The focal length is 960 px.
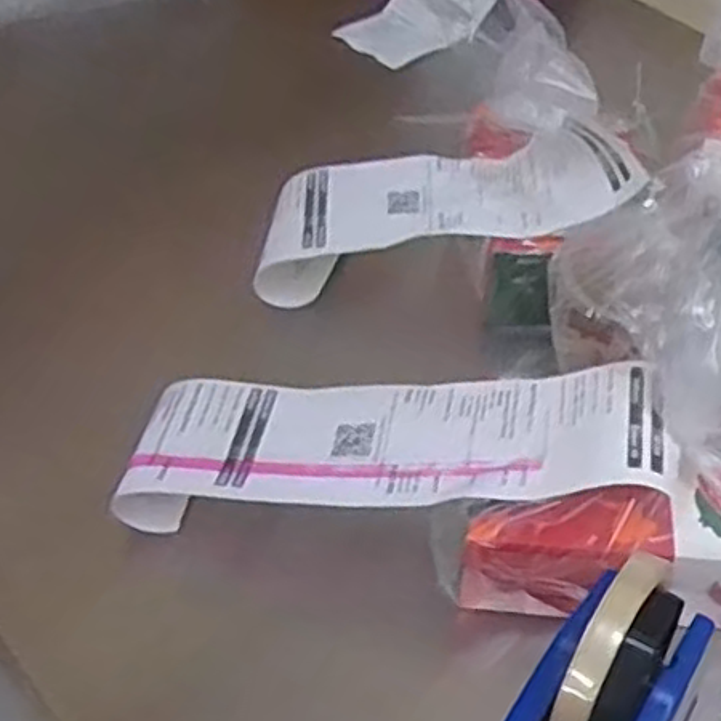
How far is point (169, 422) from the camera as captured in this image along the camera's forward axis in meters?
0.511

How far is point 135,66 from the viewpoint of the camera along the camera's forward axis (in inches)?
38.38

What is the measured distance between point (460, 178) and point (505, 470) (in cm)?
24.8

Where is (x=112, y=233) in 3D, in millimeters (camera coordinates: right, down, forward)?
(-261, -132, 1114)

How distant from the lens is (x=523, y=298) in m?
0.599

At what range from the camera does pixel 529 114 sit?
20.95 inches

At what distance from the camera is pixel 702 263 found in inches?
16.09

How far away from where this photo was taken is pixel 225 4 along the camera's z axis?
102.1 cm

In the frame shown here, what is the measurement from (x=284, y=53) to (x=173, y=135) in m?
0.157

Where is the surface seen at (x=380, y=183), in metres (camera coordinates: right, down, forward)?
(0.015, -0.109, 0.629)

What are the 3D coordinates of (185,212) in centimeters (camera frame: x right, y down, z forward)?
(-19.2, -16.2, 115.9)

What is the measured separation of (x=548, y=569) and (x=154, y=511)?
19.7cm

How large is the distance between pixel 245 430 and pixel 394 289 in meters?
0.265

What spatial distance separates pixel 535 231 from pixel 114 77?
0.523 meters

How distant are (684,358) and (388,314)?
1.175ft

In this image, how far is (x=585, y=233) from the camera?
50.9 cm

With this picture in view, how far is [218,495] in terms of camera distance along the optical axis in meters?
0.478

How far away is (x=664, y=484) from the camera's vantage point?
409 millimetres
